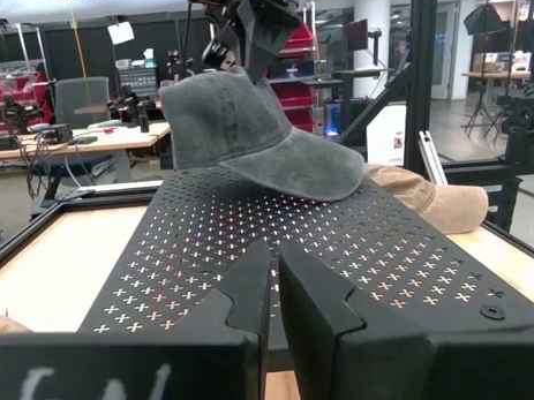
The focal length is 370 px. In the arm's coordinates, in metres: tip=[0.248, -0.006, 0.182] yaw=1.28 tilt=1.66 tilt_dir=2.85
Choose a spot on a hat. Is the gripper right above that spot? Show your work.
Hat: at (239, 117)
Spot straight below the gripper: below the picture
Gap right in the picture ≈ -0.011 m
Gap up in the picture ≈ 0.213 m
Picture right, in the arm's axes = (cos(yaw), sin(yaw)) = (cos(1.28), sin(1.28)) = (0.287, 0.958)
Picture up, in the arm's axes = (-sin(yaw), cos(yaw)) = (-0.958, 0.287)
Move = gap right × picture right + gap up × picture up = -0.011 × (0.287, 0.958) + 0.213 × (-0.958, 0.287) = (-0.207, 0.051) m
New position = tip + move = (0.248, -0.006) + (-0.207, 0.051) = (0.041, 0.045) m
Distance to move = √((-0.207)² + 0.051²) = 0.213 m
Lined up (within 0.02 m)? 0.213 ≥ 0.02, so no
